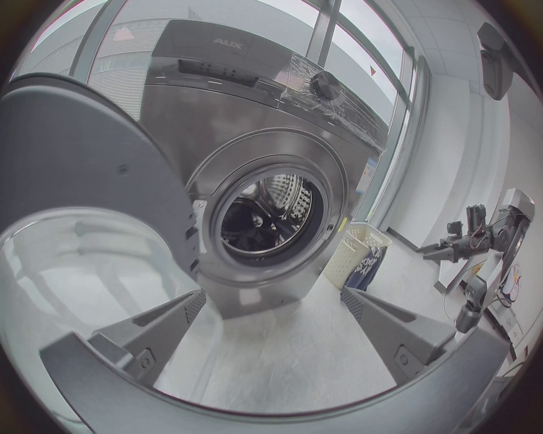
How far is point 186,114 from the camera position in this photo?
17.0 cm

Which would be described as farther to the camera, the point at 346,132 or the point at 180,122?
the point at 346,132

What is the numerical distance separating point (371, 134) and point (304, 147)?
8.31 inches

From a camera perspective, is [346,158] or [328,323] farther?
[328,323]

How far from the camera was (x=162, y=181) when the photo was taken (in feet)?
0.423

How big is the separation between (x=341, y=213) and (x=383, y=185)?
1873mm

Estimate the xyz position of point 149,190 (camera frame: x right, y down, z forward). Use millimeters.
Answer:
(-118, -25, 116)

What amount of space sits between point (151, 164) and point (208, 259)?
0.275 m

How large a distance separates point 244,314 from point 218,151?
0.611 m

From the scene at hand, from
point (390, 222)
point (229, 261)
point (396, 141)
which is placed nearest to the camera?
point (229, 261)

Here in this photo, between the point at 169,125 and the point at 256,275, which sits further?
the point at 256,275

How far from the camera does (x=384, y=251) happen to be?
2.437 ft

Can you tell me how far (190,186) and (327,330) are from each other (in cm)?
78.5

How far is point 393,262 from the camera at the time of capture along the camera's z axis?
49.32 inches

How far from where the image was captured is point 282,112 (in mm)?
221

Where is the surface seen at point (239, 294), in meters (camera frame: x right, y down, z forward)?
(-0.104, 0.255, 0.442)

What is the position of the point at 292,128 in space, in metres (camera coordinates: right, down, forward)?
(0.040, -0.163, 0.245)

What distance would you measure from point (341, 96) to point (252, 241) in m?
0.499

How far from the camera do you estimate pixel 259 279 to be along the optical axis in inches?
17.59

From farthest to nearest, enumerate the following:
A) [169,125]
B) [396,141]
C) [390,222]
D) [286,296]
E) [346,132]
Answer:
1. [390,222]
2. [396,141]
3. [286,296]
4. [346,132]
5. [169,125]

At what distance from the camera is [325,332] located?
0.549m

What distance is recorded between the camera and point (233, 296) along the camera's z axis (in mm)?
438

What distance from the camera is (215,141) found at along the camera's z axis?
0.211 meters
